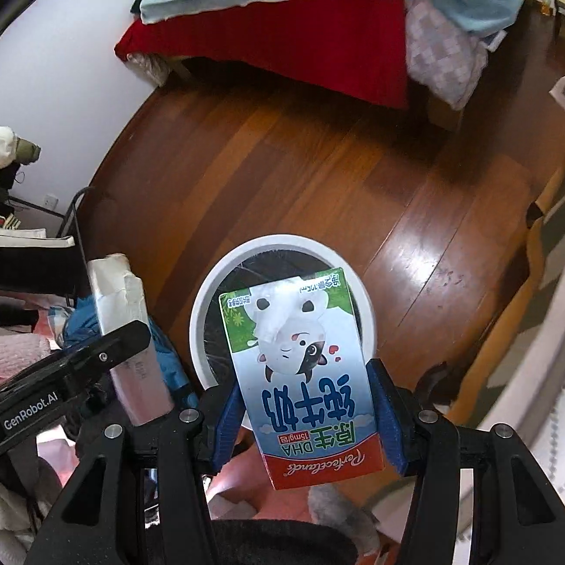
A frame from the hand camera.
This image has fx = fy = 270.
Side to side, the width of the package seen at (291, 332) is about 47mm.
